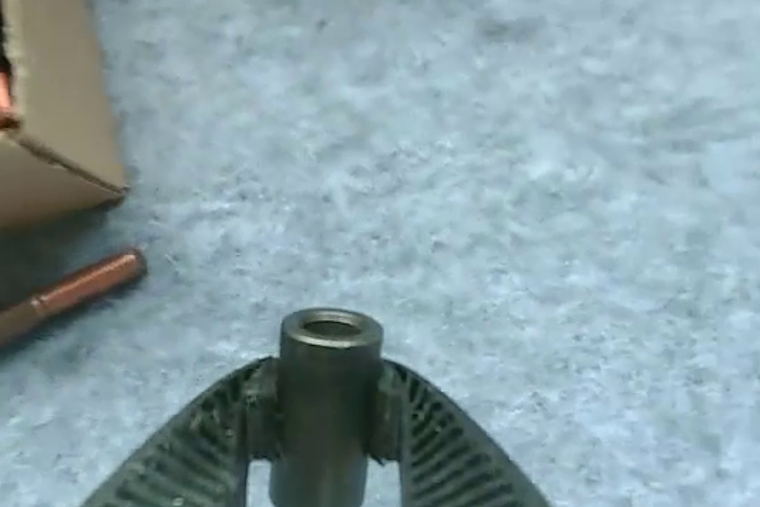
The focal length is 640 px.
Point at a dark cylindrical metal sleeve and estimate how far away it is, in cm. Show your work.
Pixel: (329, 365)
Endpoints: (279, 412), (370, 419)
Span in pixels = √((370 - 279)² + (419 - 412)²) = 91 px
Physical span ≈ 1.6 cm
Distance = focal length × physical span / span in pixels = 640 × 1.6 / 91 = 11.3 cm
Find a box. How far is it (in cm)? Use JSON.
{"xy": [57, 165], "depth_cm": 15.5}
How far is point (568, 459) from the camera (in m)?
0.159
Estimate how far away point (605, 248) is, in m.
0.165
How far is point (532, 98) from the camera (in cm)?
17.4
